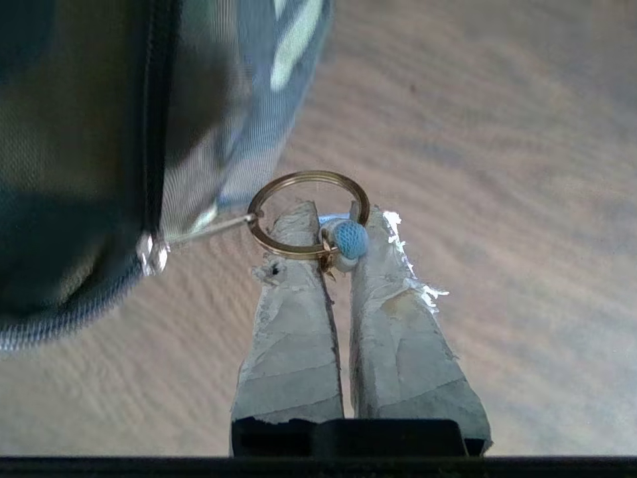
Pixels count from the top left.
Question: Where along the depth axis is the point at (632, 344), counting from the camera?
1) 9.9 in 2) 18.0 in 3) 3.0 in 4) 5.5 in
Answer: 1) 9.9 in

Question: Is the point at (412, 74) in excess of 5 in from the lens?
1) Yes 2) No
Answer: 1) Yes

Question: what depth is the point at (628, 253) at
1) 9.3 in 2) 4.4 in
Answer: 1) 9.3 in

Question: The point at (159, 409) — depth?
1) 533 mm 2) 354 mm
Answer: 2) 354 mm

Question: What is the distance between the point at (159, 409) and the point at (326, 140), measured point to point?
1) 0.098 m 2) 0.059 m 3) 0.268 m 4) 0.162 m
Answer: 3) 0.268 m

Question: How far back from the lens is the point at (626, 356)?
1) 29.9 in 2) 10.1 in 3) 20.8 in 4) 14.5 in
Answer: 2) 10.1 in

